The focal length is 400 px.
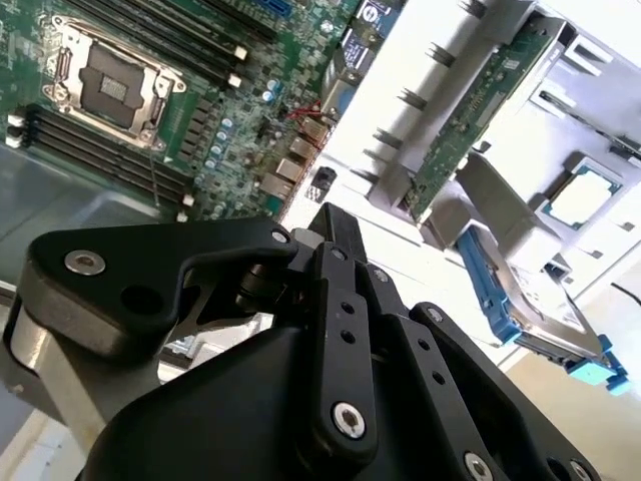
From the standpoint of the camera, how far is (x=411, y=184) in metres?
0.339

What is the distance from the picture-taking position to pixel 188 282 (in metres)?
0.087

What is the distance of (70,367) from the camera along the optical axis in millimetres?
63

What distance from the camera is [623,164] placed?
35.8 centimetres

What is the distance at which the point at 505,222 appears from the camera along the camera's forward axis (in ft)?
0.903

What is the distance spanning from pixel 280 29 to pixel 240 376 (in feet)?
0.946

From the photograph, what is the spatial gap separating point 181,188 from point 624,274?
501mm

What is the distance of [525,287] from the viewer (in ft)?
1.046

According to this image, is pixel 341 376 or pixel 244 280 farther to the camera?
pixel 244 280

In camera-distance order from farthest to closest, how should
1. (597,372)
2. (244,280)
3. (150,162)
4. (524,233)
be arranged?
(150,162) > (597,372) > (524,233) > (244,280)

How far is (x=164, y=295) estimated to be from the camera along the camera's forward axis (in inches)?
2.85

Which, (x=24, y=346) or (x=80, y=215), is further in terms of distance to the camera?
(x=80, y=215)

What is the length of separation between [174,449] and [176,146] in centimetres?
32.8

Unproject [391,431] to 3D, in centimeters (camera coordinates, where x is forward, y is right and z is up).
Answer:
(7.2, 1.3, -3.5)

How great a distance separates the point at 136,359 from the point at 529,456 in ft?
0.254

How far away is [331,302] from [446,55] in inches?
11.84

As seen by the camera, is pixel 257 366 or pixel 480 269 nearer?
pixel 257 366

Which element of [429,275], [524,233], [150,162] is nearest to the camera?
[524,233]

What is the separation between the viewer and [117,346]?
0.064 metres

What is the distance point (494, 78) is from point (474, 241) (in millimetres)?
133

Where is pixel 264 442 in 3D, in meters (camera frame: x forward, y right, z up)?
(0.060, -0.008, -0.031)

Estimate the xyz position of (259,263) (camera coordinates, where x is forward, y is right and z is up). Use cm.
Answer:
(10.3, -1.5, -0.6)

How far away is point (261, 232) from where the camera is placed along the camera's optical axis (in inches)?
4.24
